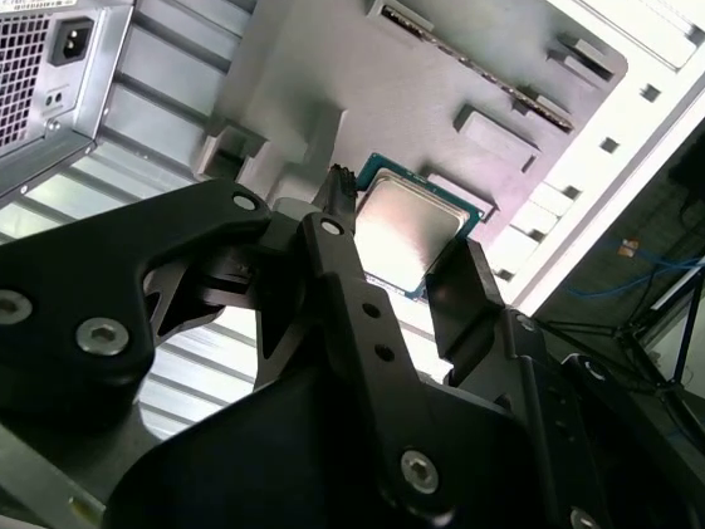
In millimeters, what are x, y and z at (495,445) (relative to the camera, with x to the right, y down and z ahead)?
(24, 31, 83)

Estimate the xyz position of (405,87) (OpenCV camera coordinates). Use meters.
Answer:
(0.034, -0.113, 0.314)

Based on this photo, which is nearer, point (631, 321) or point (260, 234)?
point (260, 234)

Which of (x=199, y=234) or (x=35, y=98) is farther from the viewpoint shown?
(x=35, y=98)

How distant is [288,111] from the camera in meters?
0.32

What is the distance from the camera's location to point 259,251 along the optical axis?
11.0 cm

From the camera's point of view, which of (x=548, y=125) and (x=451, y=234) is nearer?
(x=451, y=234)

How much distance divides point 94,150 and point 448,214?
29.5cm

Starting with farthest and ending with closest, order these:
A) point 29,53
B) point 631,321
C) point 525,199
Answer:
point 631,321
point 525,199
point 29,53

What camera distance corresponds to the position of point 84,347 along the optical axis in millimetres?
64

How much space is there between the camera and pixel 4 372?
0.196 ft

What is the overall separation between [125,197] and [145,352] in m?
0.33

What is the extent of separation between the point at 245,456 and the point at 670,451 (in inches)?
3.42

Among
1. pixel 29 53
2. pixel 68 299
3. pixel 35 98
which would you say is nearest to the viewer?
pixel 68 299

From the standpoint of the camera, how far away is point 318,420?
7.4 cm

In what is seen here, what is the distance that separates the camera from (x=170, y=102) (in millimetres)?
330

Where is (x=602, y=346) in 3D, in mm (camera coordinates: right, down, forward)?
(704, 230, 1382)

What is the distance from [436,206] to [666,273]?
145.2 centimetres

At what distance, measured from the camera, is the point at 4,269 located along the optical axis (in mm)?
69

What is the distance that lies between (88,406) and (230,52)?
0.970ft

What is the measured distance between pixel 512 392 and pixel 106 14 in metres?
0.31

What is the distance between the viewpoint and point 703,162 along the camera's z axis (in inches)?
45.75

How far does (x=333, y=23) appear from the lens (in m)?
0.30
